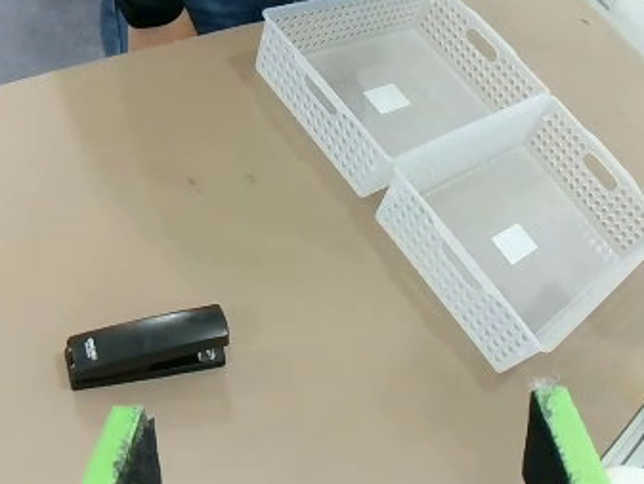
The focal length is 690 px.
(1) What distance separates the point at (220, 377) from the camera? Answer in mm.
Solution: It's about 520 mm away.
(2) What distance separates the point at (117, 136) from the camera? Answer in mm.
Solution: It's about 603 mm away.
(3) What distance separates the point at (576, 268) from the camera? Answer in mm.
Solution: It's about 737 mm away.
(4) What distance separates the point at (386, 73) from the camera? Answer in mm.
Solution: It's about 792 mm away.
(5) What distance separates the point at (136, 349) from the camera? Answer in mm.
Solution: It's about 463 mm away.
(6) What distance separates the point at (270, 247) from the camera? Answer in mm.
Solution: It's about 603 mm away.
